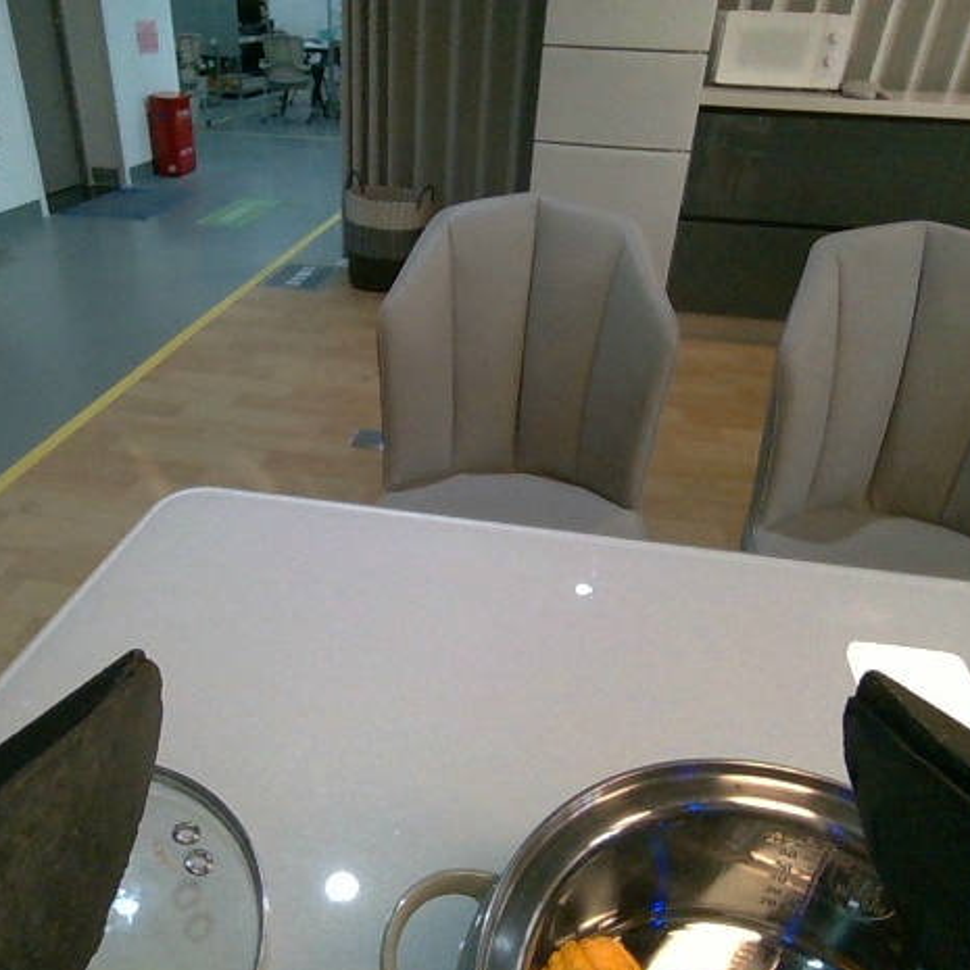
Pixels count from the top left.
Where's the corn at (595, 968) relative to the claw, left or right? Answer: right
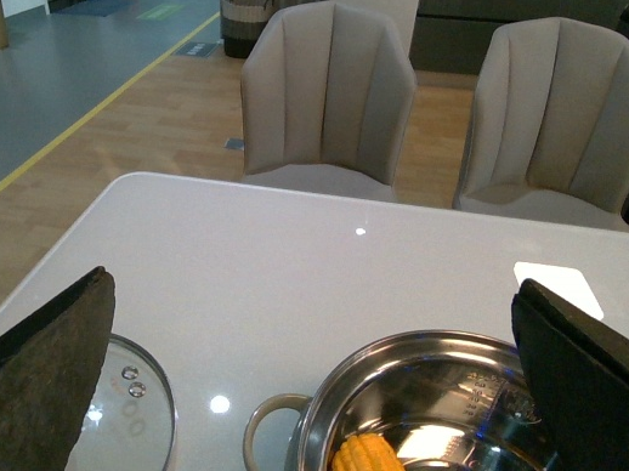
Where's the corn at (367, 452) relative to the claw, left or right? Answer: right
